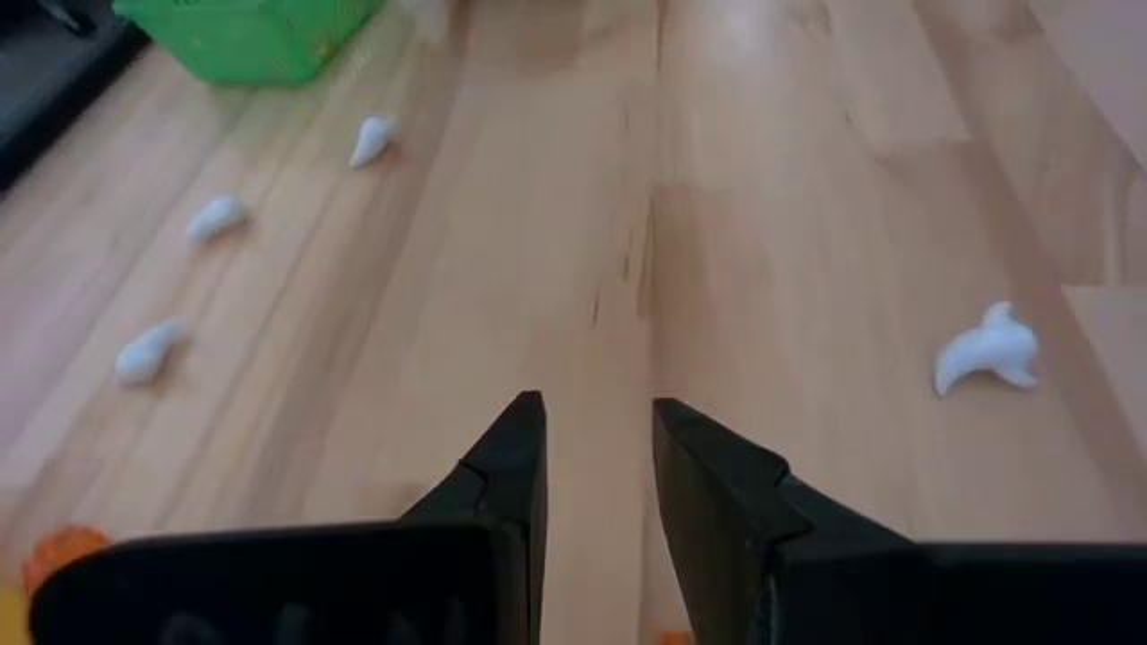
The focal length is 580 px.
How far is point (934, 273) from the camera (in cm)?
20.6
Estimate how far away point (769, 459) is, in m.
0.081
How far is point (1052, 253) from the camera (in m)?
0.203
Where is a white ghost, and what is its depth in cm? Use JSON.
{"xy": [377, 128], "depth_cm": 30.6}
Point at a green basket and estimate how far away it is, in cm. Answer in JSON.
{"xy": [241, 42], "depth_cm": 33.9}
